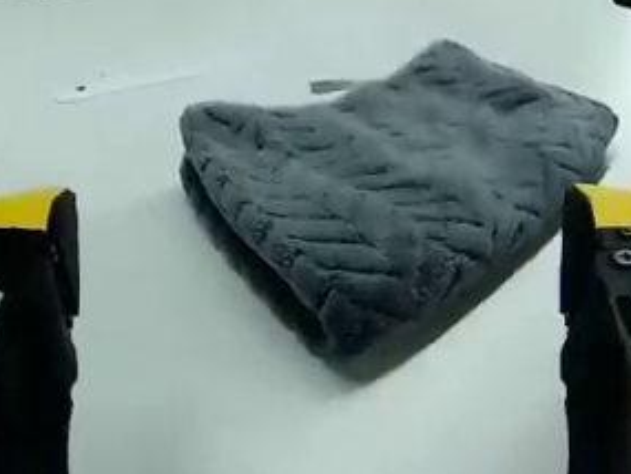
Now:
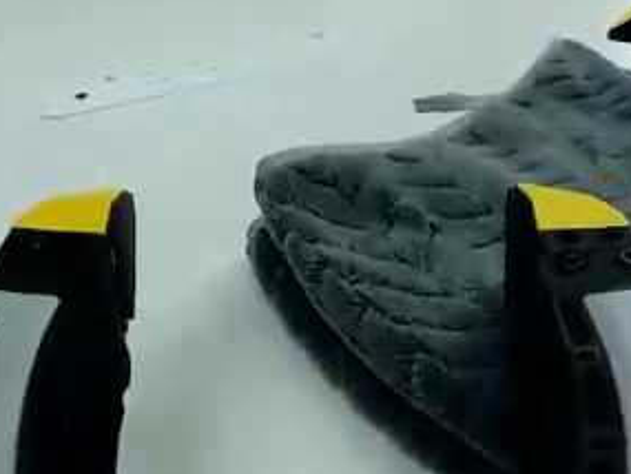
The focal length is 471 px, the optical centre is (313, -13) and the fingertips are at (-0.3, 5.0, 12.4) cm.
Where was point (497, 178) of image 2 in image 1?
[350, 131]
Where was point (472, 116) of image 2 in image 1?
[347, 93]
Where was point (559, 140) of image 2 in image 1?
[408, 111]
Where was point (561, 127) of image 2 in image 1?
[416, 102]
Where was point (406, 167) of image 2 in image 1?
[283, 119]
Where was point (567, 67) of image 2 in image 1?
[437, 60]
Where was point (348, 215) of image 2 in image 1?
[234, 142]
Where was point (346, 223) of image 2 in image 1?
[232, 145]
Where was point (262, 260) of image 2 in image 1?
[183, 178]
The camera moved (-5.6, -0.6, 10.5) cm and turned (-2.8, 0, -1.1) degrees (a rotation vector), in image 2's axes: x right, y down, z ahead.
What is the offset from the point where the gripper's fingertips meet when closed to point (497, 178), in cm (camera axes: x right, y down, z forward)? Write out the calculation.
Same point in image 1: (350, 131)
Lens distortion: too large to triangulate
Estimated depth ≈ 16.5 cm
Right of the camera ≈ 7.2 cm
Down from the camera ≈ 7.5 cm
Offset = (right, down, depth) - fingertips = (7.2, 7.5, 16.5) - (-0.3, 5.0, 12.4) = (7.5, 2.5, 4.1) cm
Would the fingertips close on that exact spot? no
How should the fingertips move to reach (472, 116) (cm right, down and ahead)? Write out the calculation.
Same point in image 1: (347, 93)
Lens distortion: too large to triangulate
Estimated depth ≈ 22.2 cm
Right of the camera ≈ 8.0 cm
Down from the camera ≈ 6.5 cm
Offset = (right, down, depth) - fingertips = (8.0, 6.5, 22.2) - (-0.3, 5.0, 12.4) = (8.3, 1.5, 9.8) cm
Would the fingertips close on that exact spot? no
